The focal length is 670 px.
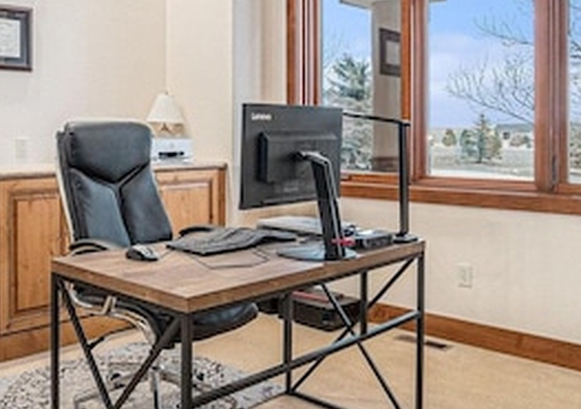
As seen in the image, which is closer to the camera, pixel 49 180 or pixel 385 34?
pixel 49 180

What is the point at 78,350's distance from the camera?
338 centimetres

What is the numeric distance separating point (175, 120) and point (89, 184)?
6.23ft

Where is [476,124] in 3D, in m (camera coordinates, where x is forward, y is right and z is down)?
(4.03, 0.97, -0.45)

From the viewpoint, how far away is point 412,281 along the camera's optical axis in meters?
4.21

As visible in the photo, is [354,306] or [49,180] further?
[354,306]

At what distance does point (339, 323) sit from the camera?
4.20 metres

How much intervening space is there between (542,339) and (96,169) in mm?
2421

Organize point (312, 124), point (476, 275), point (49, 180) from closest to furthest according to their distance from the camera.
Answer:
point (312, 124) < point (49, 180) < point (476, 275)

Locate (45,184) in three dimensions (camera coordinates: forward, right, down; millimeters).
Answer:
(3267, -1259, -100)

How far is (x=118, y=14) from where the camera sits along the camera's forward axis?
4224 mm

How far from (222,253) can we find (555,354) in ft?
7.13

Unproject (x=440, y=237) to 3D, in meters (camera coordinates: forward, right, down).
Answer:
(4.06, 0.78, 0.17)

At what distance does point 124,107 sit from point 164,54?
53cm

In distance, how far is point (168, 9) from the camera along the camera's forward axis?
4.57m

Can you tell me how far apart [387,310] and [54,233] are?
2068 mm

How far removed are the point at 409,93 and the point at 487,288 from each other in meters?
1.15

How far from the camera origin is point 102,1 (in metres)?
4.11

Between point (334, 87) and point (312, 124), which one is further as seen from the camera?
point (334, 87)

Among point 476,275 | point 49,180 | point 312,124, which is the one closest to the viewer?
point 312,124

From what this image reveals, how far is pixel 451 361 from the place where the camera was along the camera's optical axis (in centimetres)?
368

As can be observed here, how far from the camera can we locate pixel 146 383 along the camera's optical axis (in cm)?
299

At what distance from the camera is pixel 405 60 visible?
416cm
